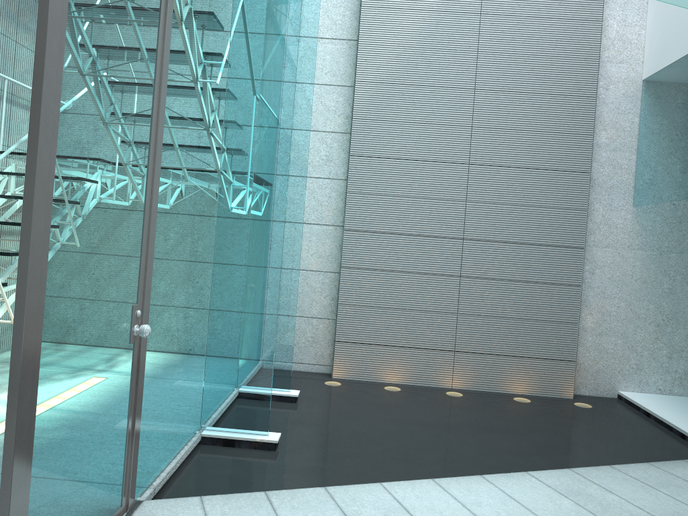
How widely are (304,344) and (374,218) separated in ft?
4.10

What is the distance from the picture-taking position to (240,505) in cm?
241

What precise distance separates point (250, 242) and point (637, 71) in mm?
3790

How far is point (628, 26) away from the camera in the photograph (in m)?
5.07

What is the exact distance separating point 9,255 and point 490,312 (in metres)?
3.50

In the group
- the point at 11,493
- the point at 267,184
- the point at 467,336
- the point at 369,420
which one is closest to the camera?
the point at 11,493

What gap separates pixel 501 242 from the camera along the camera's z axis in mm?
4905

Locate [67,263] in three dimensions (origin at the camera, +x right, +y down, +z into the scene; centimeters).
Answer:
(-78, 7, 168)

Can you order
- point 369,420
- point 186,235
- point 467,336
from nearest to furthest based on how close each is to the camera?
point 186,235 < point 369,420 < point 467,336

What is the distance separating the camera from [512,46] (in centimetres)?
491

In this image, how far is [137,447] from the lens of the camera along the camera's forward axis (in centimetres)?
231

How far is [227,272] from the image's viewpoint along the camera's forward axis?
327 centimetres

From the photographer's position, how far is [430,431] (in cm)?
376

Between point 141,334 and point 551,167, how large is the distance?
376cm

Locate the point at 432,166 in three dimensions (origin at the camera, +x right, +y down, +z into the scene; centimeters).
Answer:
(73, -59, 494)

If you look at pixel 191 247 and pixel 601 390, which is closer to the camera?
pixel 191 247

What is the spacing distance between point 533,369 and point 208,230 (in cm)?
308

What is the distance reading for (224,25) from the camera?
3.13 metres

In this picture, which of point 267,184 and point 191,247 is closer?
point 191,247

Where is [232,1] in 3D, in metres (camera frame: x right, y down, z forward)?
(-0.61, -1.30, 3.27)

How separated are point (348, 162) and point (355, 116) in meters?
0.38

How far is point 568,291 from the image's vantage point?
4883 mm

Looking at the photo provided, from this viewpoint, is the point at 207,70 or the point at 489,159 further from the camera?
the point at 489,159
